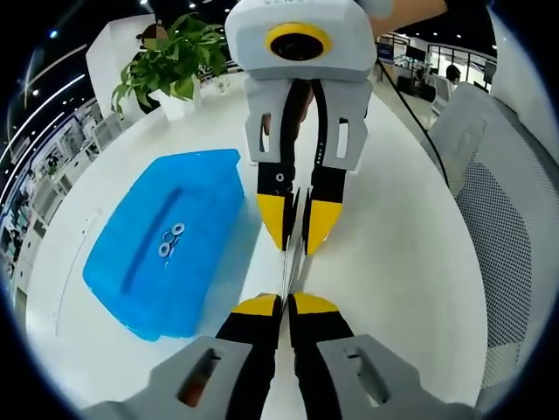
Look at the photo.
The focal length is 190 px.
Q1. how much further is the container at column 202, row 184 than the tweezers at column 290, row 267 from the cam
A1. 60 mm

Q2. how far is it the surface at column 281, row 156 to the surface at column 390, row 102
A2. 4406 mm

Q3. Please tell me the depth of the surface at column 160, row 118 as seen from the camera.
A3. 565 mm

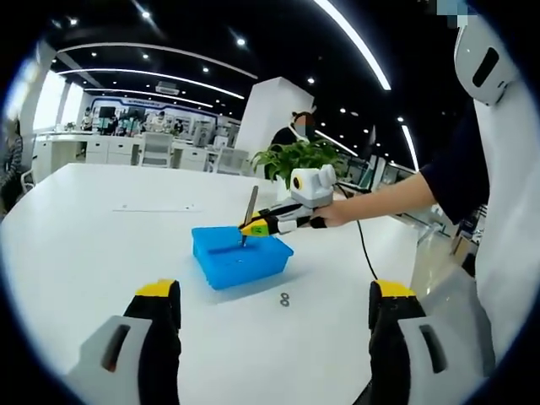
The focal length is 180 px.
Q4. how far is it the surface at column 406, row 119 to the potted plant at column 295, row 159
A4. 4130 mm

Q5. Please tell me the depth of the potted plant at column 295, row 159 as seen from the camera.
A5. 678 mm

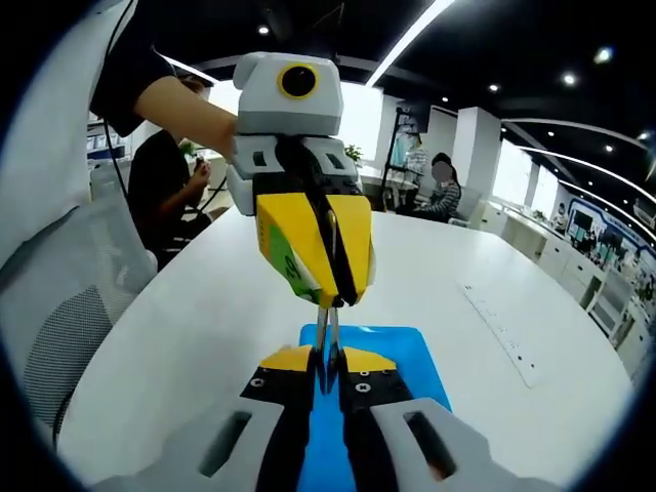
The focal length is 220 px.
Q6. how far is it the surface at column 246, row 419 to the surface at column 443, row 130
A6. 5164 mm

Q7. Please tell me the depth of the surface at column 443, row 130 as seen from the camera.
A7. 3702 mm

